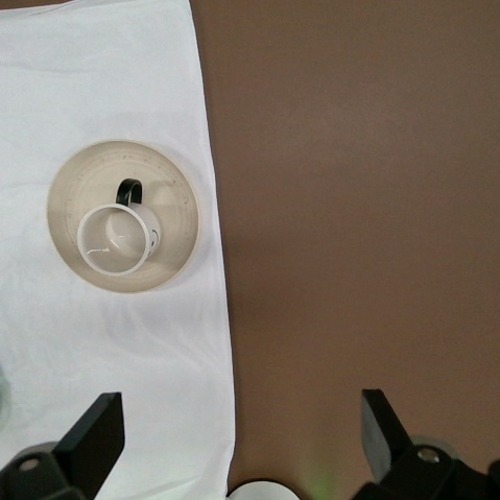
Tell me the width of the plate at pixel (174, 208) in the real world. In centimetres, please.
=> The width of the plate at pixel (174, 208) is 22.3 cm.
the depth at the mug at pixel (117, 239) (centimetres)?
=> Along the camera's viewing axis, the mug at pixel (117, 239) is 59.8 cm out.
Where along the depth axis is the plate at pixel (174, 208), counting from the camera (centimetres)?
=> The plate at pixel (174, 208) has a depth from the camera of 60.1 cm.
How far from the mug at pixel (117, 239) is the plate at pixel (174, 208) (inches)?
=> Measured in 3D, the distance from the plate at pixel (174, 208) to the mug at pixel (117, 239) is 3.8 in.
